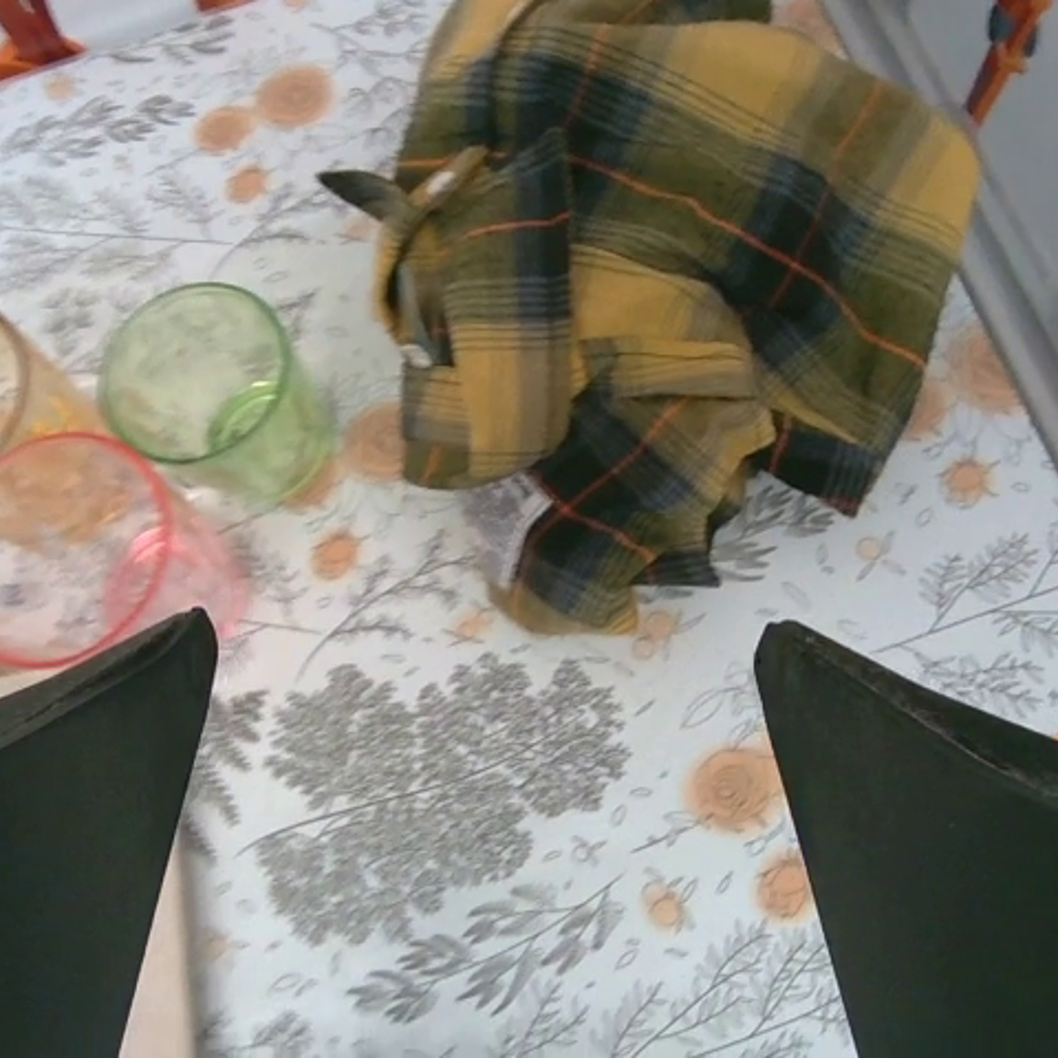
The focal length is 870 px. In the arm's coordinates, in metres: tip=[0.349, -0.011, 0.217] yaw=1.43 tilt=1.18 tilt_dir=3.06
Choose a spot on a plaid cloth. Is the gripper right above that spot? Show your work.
Plaid cloth: pixel (673, 232)
Where the gripper would land: (570, 729)
Offset right in the image ≈ 0.047 m
Offset up in the image ≈ 0.166 m
Image right, in the arm's axes = (cos(yaw), sin(yaw)) = (cos(1.43), sin(1.43)) = (0.140, 0.990)
Image up, in the arm's axes = (-sin(yaw), cos(yaw)) = (-0.990, 0.140)
Move = offset right * image right + offset up * image up = 0.047 * (0.140, 0.990) + 0.166 * (-0.990, 0.140) = (-0.158, 0.070) m
Goal = tip + move = (0.349, -0.011) + (-0.158, 0.070) = (0.191, 0.059) m
Length of the move = sqrt((-0.158)^2 + 0.070^2) = 0.173 m
Lined up (within 0.02 m)? 0.173 >= 0.02, so no
